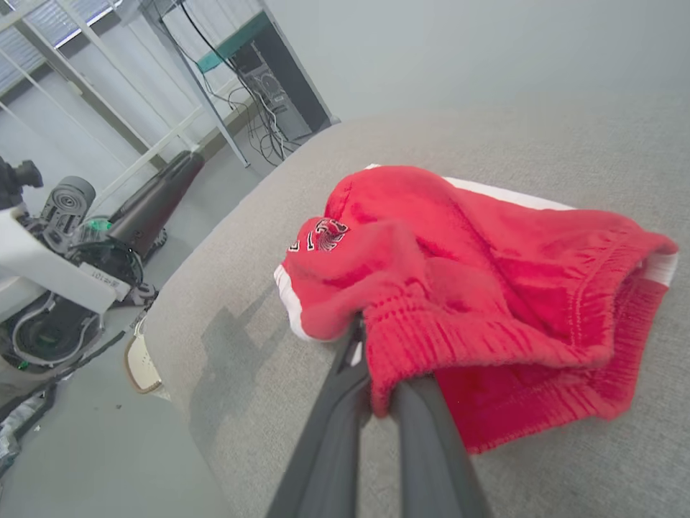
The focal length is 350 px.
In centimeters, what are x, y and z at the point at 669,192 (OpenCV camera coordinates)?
(20.4, -4.3, 20.4)

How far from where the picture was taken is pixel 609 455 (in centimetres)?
13.7

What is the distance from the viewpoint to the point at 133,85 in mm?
2081

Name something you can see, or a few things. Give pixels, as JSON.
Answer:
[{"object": "red garment", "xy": [478, 273]}]

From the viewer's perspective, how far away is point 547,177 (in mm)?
269

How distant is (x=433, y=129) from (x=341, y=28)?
55.2 cm

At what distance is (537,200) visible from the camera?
0.252m

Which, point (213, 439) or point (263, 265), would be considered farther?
point (263, 265)

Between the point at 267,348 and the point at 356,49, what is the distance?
780 mm

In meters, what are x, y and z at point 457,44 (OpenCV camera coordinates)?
(0.212, -0.405, 0.676)

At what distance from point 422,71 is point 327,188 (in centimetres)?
47.8

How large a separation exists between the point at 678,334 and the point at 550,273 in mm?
70

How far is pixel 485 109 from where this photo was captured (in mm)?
408

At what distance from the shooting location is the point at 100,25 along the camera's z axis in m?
1.985

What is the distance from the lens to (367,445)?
207 mm

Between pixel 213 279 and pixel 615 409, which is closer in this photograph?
pixel 615 409

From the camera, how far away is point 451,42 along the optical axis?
682 mm
